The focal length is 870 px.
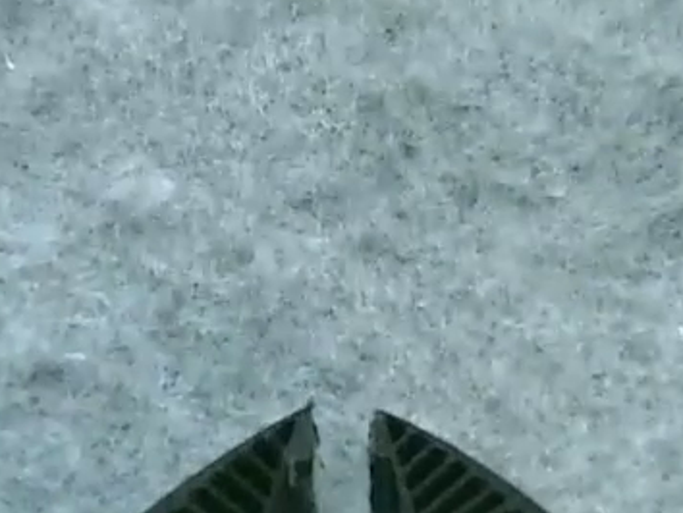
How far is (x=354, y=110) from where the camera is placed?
138mm

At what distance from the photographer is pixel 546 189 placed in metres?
0.133

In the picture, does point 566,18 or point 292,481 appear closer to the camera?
point 292,481

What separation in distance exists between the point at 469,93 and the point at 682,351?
5.1 centimetres

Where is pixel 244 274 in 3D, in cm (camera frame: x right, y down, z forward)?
(-1.5, 0.3, 13.7)

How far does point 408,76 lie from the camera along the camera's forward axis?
0.452 feet

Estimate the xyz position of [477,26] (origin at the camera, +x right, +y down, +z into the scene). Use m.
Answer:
(0.021, -0.036, 0.137)

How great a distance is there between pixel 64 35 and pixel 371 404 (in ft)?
0.252

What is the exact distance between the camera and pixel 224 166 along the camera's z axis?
5.48 inches

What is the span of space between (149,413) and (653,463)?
7.7cm

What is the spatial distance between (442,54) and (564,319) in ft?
0.148

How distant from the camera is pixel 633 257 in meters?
0.131

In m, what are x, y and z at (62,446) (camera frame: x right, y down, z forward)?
(-0.044, 0.030, 0.137)

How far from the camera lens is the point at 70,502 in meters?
0.136

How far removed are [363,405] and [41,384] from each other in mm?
51

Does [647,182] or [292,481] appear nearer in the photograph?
[292,481]

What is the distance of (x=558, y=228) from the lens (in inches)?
5.22

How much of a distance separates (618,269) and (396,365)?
37 millimetres

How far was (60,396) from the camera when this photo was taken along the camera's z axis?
138 mm

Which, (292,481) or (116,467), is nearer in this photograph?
(292,481)

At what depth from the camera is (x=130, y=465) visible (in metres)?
0.136
